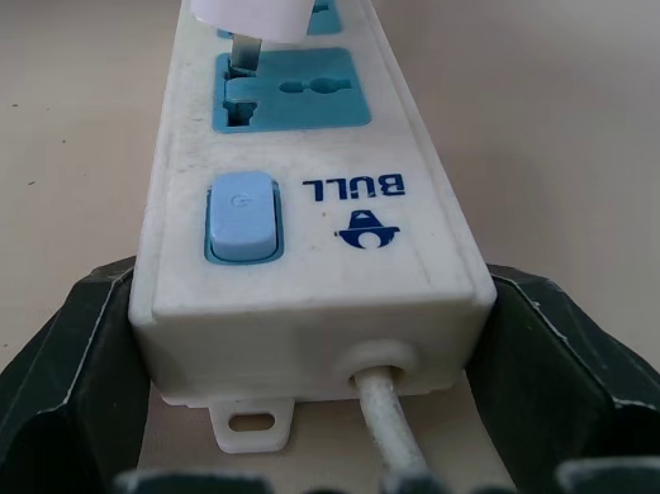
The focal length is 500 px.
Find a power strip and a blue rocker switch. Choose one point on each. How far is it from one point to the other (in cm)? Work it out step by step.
Power strip: pixel (309, 256), depth ≈ 7.6 cm
Blue rocker switch: pixel (241, 196), depth ≈ 8.2 cm
Offset in the image plane ≈ 1.4 cm
Depth offset = 8.2 - 7.6 = 0.6 cm
Distance = √(offset in the image plane² + depth offset²) = √(1.4² + 0.6²) = 1.5 cm
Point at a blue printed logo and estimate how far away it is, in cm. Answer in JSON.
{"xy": [362, 219], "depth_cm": 8.1}
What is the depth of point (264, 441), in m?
0.094
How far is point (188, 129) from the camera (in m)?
0.099
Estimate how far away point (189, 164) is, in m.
0.092
